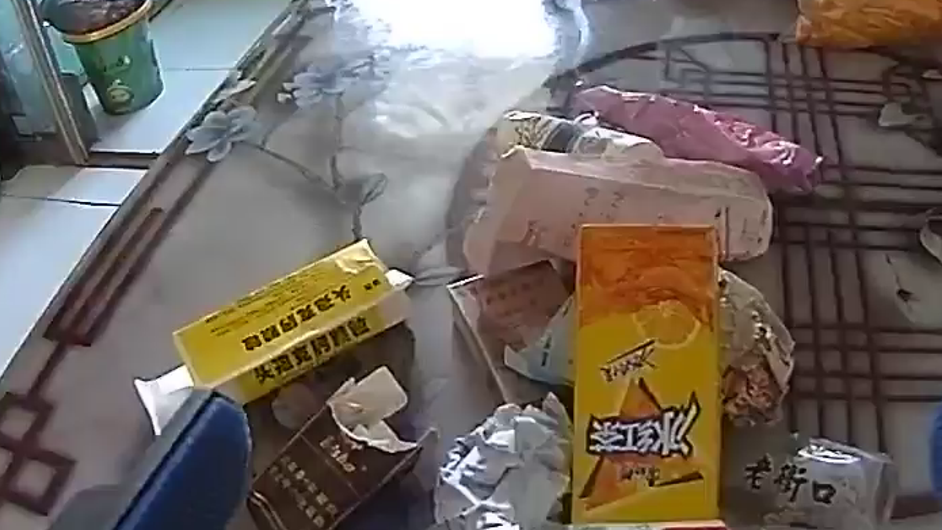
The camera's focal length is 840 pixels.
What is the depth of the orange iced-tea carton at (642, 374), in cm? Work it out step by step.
Actual span ≈ 5.6 cm
Edge pixels: (575, 373), (719, 376)
Apparent span = √((719 - 575)² + (376 - 373)²) = 144 px
Depth = focal length × actual span / apparent span = 840 × 5.6 / 144 = 32.7 cm
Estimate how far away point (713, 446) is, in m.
0.303
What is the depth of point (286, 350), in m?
0.354
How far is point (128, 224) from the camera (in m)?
0.491
